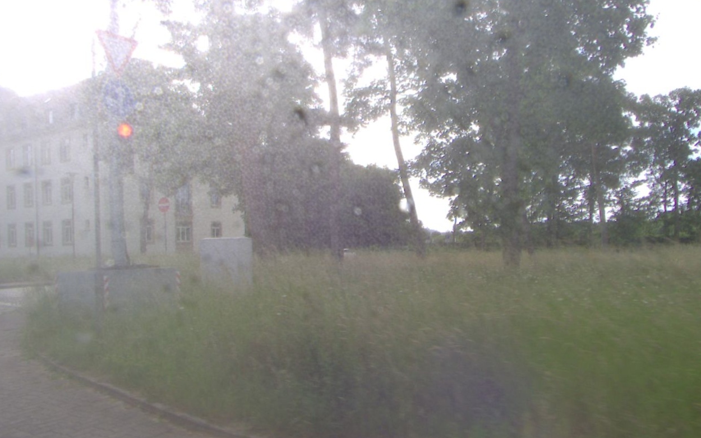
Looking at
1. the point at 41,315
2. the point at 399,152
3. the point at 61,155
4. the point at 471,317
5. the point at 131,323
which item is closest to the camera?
the point at 471,317

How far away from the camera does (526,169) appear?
1978 centimetres

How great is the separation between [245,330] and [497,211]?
16.2 meters

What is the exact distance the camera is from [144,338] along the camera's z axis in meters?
6.38

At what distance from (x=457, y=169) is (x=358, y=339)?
45.5ft

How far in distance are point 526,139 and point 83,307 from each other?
15.7 metres

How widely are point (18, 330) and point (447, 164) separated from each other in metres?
12.9

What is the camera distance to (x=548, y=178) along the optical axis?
61.9ft

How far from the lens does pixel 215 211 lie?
56581 mm

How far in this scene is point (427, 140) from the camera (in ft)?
67.3

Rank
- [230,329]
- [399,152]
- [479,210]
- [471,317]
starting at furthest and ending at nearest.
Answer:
[399,152] → [479,210] → [230,329] → [471,317]

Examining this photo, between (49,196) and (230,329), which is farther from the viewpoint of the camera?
(49,196)

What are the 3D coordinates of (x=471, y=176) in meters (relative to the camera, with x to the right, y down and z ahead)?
(4.22, -1.42, 19.10)

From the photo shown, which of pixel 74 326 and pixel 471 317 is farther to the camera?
pixel 74 326

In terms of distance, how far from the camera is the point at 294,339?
451 centimetres

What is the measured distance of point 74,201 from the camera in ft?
159

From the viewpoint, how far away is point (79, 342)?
702 centimetres

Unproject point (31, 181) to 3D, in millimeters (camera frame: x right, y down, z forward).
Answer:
(-29634, -3304, 52131)

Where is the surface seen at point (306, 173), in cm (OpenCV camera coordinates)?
(-214, -219, 2762)

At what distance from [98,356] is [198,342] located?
4.93 ft

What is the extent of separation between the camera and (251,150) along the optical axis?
12896 millimetres

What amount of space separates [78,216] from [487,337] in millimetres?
50432

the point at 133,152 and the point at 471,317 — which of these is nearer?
the point at 471,317
